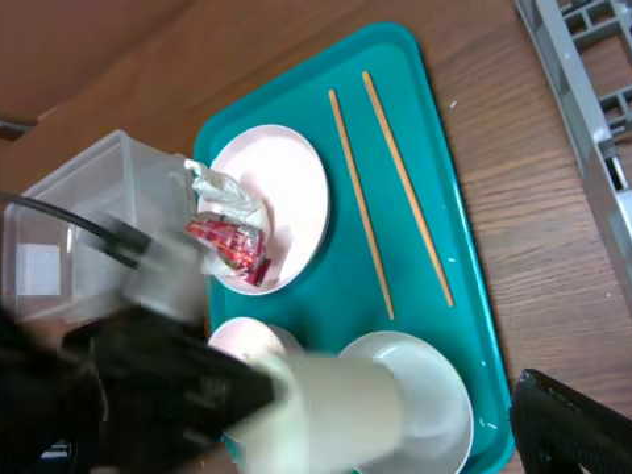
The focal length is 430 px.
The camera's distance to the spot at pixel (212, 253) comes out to 48 cm.
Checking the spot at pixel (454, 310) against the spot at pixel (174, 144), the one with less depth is the spot at pixel (454, 310).
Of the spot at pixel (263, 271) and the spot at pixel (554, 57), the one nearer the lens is the spot at pixel (554, 57).
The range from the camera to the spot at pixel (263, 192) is 48 cm.
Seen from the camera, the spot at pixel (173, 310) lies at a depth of 23 cm.
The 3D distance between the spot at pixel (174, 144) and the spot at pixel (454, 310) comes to 44 cm.
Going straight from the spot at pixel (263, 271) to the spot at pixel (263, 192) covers 10 cm.
